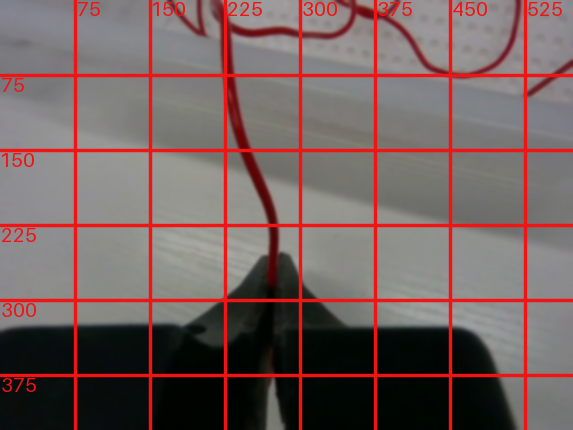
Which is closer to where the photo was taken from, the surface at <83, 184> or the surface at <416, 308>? The surface at <416, 308>.
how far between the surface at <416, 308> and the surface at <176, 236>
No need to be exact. 138 mm.
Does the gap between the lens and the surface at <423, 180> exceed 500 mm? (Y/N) N.
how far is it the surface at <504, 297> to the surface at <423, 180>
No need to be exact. 73 mm.
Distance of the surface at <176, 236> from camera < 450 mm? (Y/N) Y.
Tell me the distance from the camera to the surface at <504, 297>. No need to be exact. 178 mm.
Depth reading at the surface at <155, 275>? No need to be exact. 201 mm.
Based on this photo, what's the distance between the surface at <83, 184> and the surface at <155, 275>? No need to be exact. 77 mm.
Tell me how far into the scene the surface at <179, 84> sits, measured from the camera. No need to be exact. 220 mm.
